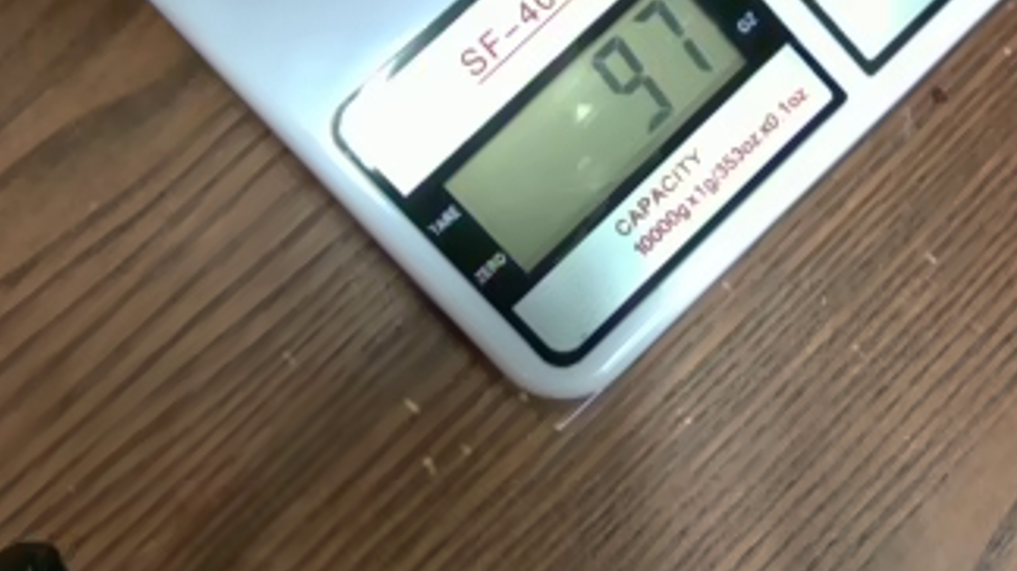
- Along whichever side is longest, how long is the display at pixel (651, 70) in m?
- 0.051 m.
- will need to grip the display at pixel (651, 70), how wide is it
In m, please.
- 0.019 m.
